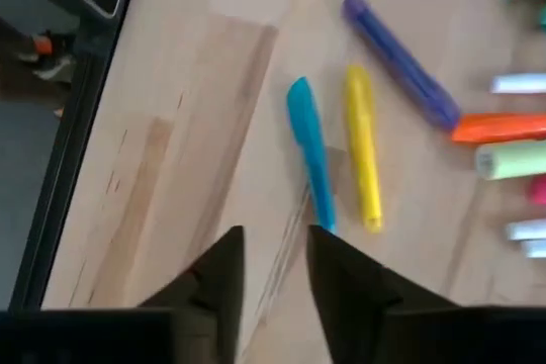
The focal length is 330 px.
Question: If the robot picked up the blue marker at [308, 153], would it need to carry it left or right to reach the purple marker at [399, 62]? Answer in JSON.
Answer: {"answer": "right"}

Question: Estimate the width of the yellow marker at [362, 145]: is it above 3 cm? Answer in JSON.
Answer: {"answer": false}

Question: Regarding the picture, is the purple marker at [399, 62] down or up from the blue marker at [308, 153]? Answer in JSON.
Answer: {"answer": "up"}

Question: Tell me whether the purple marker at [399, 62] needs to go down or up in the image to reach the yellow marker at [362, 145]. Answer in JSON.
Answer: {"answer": "down"}

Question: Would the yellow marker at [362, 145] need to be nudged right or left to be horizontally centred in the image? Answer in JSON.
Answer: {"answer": "left"}

